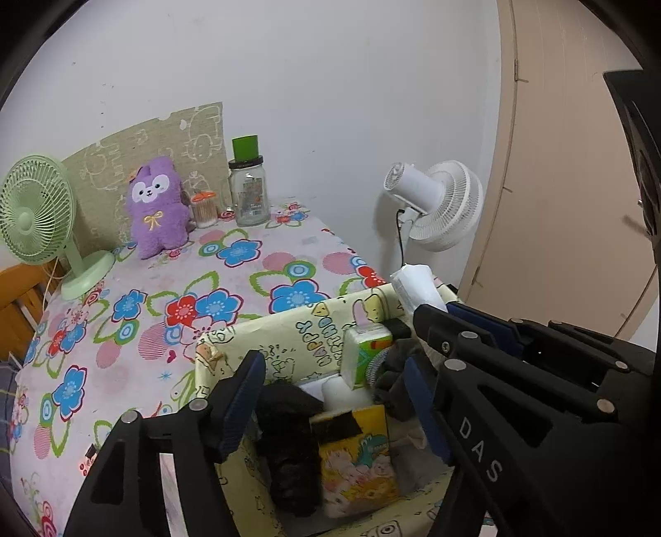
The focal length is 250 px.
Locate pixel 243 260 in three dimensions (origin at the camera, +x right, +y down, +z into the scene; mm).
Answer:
(-150, -48, 405)

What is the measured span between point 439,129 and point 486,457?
95.9cm

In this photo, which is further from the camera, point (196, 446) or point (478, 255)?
point (478, 255)

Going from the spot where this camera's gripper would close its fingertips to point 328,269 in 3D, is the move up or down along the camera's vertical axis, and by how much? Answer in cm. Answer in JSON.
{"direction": "up", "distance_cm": 6.4}

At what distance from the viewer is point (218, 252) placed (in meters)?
0.43

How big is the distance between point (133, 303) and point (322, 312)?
0.34 meters

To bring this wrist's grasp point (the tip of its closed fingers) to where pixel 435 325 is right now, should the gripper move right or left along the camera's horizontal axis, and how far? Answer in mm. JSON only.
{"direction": "right", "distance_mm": 50}

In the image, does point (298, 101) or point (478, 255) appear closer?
point (298, 101)

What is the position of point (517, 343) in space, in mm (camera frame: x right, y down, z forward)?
(84, 25, 93)

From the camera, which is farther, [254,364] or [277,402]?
[277,402]

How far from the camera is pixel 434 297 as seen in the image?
0.456 feet

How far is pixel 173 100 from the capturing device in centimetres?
36.5

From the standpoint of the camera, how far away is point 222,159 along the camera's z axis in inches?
20.29

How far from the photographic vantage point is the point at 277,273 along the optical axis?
0.38m

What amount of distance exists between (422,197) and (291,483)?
0.68 metres

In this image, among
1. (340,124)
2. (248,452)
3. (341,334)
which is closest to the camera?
(248,452)

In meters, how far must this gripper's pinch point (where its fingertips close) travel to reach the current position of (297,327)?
0.05

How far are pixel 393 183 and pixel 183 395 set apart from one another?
0.65 meters

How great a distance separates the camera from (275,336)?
17.2 cm

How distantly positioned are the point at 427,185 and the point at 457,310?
1.936 ft

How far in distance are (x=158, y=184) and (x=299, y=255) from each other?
349mm

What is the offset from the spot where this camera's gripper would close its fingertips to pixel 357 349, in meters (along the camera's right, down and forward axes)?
(0.018, 0.009, 0.051)

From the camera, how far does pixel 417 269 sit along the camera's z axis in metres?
0.15

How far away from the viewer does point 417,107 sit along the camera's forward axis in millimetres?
632

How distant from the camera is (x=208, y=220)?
51.6cm

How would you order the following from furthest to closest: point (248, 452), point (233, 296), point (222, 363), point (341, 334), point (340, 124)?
point (340, 124), point (233, 296), point (341, 334), point (222, 363), point (248, 452)

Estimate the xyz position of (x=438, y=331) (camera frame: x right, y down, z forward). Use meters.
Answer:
(0.048, 0.020, 0.108)
